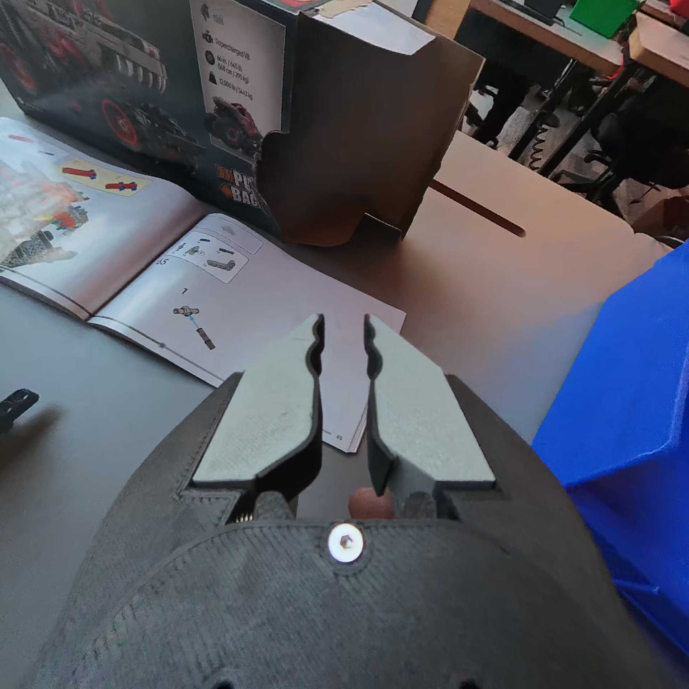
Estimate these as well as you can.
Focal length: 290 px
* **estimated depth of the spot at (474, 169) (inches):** 15.7
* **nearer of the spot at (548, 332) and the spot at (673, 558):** spot at (673, 558)
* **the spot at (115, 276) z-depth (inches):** 7.7
